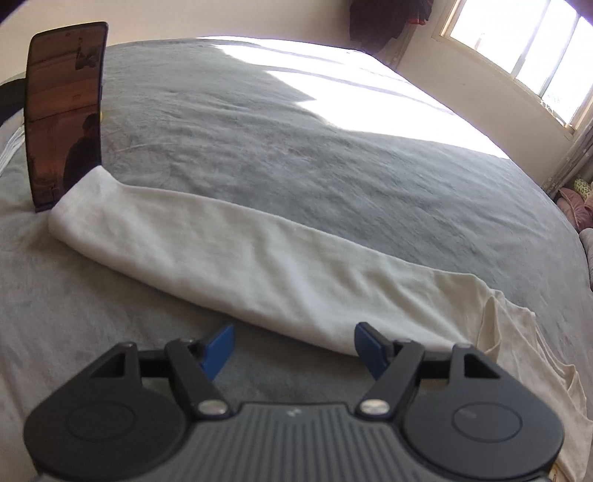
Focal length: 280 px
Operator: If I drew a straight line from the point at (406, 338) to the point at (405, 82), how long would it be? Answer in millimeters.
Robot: approximately 1428mm
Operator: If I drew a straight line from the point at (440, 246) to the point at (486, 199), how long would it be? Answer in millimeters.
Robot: approximately 284mm
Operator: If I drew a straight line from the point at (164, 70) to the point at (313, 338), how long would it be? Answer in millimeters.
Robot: approximately 561mm
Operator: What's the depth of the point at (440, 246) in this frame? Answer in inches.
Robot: approximately 11.4in
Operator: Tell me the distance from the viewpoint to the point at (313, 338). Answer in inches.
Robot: approximately 6.7in
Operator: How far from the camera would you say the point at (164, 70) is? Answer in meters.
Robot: approximately 0.410m
